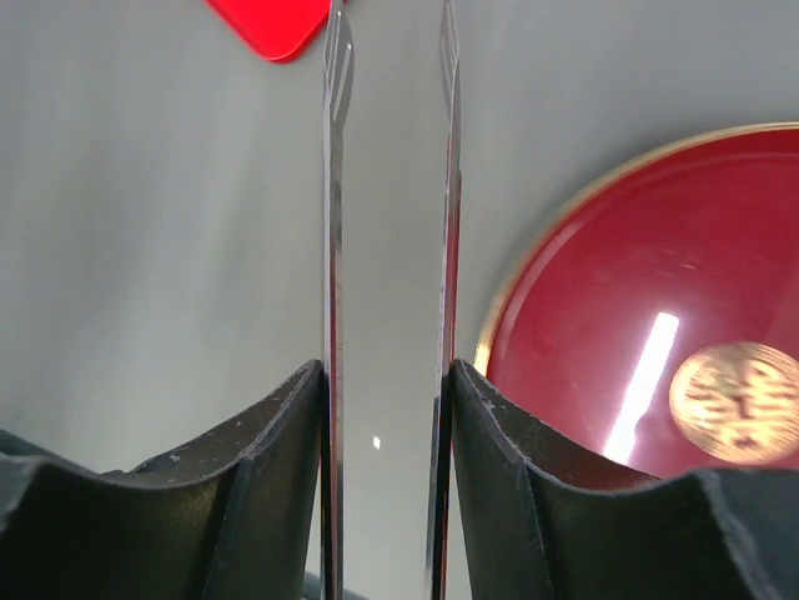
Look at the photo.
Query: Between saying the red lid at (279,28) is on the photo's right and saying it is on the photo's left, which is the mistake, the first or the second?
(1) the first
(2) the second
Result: 1
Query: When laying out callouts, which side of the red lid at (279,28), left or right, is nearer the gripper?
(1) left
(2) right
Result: 2
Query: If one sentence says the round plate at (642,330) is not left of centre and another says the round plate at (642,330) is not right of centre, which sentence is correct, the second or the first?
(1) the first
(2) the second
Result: 1
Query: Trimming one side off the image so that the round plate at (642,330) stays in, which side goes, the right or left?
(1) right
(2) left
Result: 2
